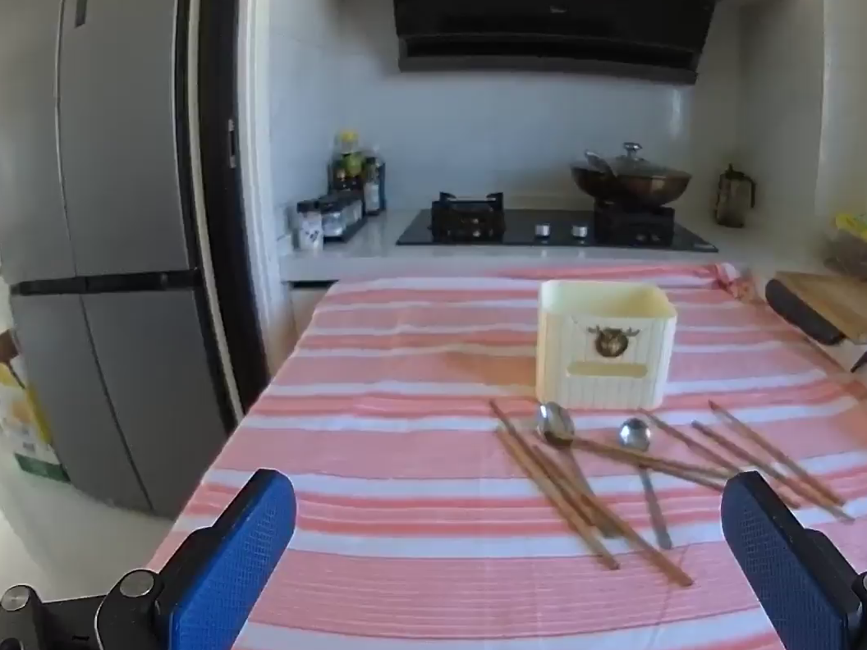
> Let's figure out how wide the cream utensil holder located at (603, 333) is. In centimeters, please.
16.1
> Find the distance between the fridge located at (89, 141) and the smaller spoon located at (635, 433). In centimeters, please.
129.3
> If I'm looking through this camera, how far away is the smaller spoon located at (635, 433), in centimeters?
54.5
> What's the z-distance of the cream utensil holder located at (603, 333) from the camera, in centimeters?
57.5
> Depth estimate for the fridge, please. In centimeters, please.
83.2
